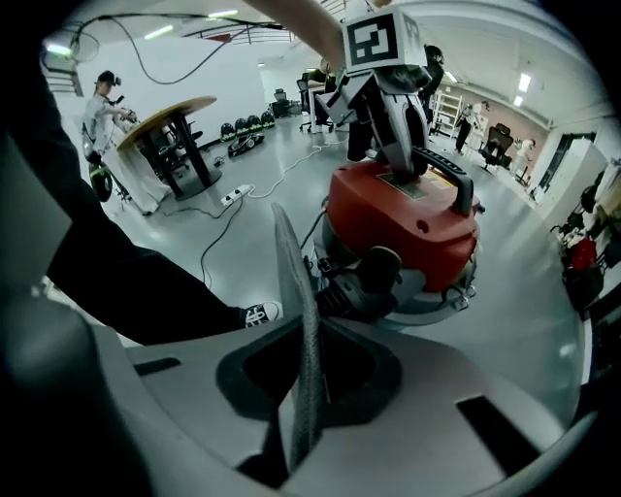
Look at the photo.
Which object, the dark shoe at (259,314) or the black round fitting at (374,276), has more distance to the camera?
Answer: The dark shoe.
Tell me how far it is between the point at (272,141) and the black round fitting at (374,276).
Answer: 2.642m.
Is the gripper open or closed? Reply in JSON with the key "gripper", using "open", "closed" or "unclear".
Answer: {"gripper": "unclear"}
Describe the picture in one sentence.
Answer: A fisheye view of a bright workshop-like room shows a red-topped machine with a black handle, a robotic gripper with a square marker above it, and people in the background.
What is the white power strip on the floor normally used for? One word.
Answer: Electricity
